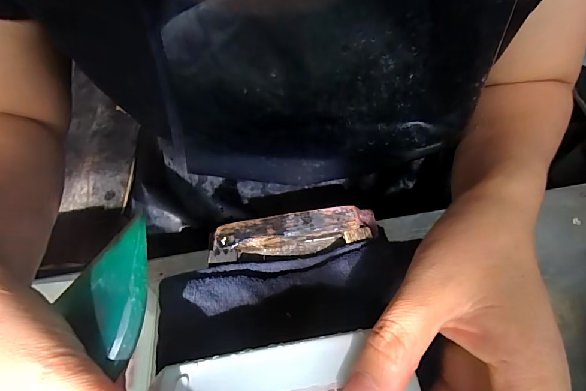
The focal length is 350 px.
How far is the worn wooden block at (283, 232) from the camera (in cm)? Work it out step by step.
Edge pixels: (210, 248), (376, 224)
Real size ≈ 11.0 cm
Apparent size = √((376 - 210)² + (248 - 224)²) = 168 px
Distance = focal length × real size / apparent size = 350 × 11.0 / 168 = 22.9 cm
